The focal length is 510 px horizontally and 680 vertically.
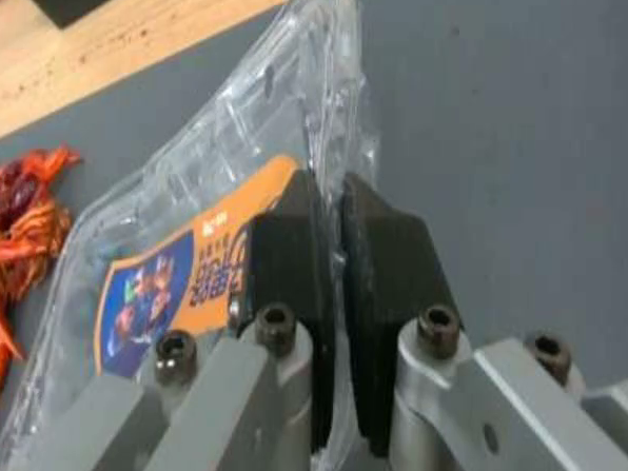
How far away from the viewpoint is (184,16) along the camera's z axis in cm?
36.7

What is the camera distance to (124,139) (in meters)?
0.333

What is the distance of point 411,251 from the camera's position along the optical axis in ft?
0.365

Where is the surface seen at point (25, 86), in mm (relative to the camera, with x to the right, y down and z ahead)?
(-261, -100, 441)

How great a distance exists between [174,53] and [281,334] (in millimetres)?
300

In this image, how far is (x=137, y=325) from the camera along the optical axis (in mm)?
195

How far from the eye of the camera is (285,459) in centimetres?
9.1

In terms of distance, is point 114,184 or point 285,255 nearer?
point 285,255

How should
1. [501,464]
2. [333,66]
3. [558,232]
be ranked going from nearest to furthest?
1. [501,464]
2. [333,66]
3. [558,232]

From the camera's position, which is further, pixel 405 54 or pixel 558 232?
pixel 405 54

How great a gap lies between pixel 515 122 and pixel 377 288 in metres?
0.137

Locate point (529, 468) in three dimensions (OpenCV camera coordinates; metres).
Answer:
(0.029, 0.024, 0.073)

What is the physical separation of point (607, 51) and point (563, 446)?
0.589ft

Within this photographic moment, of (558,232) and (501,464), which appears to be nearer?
(501,464)

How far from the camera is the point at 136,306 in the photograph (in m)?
0.201

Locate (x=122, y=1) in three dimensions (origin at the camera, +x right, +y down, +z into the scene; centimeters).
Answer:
(-16.4, -15.0, 42.0)

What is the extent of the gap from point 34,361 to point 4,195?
101 mm

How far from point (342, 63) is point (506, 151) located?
86 mm

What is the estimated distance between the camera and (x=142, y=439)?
0.251 ft

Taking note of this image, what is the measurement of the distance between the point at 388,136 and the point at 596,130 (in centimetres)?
8.3

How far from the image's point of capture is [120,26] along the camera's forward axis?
40.5cm

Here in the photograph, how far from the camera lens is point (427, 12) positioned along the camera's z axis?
0.848 ft

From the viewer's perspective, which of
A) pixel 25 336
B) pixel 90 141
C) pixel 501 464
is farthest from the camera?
pixel 90 141
